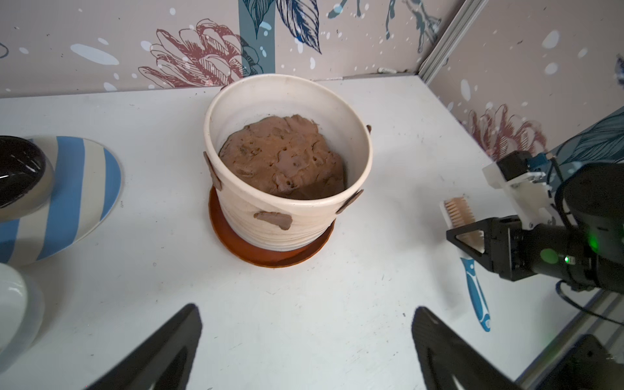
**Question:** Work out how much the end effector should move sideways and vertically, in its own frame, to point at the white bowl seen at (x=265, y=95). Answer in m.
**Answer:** You'd move 0.063m left and 0.060m up.

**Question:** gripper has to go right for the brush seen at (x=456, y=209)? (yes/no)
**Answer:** yes

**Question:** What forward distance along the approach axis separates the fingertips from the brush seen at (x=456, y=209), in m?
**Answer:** Roughly 0.254m.

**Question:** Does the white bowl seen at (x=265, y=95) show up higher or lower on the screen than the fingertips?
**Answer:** The white bowl seen at (x=265, y=95) is higher in the image.

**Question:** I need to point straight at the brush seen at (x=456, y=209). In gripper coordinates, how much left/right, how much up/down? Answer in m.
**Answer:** The gripper should go 0.250m right and 0.105m down.

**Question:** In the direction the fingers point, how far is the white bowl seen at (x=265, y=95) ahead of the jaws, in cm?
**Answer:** 28.4cm from the fingertips.

